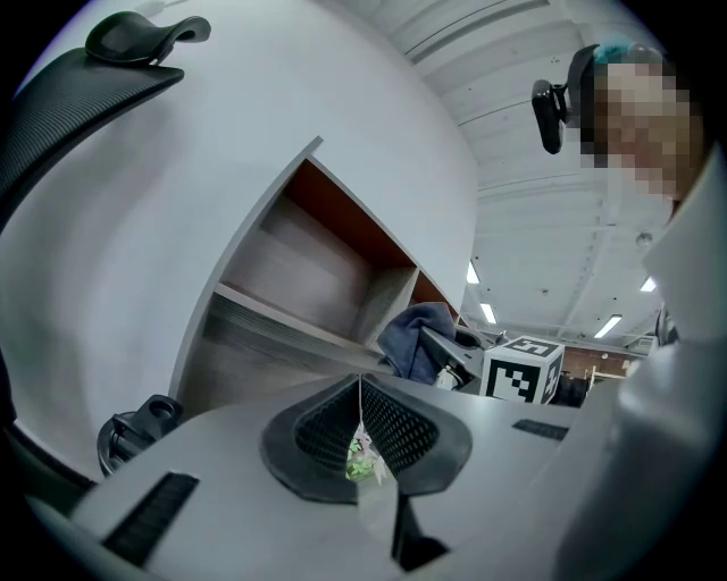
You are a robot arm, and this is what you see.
From where this photo was taken, how far away is point (344, 257)? No need to be exact. Reply in plain English.
Answer: Looks like 41 cm.
How far from the camera would you say point (278, 238) is? No need to be exact. Reply in plain English.
Answer: The camera is 31 cm from point (278, 238).
what is distance of point (507, 323) to the camera
No need to be exact. Reply in plain English.
Answer: That's 381 cm.
Which one is closer to the lens, point (306, 268) or point (326, 422), in this image? Reply in plain English.
Answer: Should be point (326, 422).
how far is it point (306, 268) to point (326, 422)
No need to be exact. Reply in plain English.
Answer: 32 cm or so.
Camera-to-point (370, 221) range? No need to be exact. Reply in plain English.
Answer: I'd say 29 cm.
How far does the camera sit from point (427, 356)? No need to be exact. Reply in plain English.
Answer: I'd say 25 cm.
Measure how far point (278, 238) and point (427, 356) are from each other. No need to be exact. Reply in plain English.
Answer: Just about 35 cm.
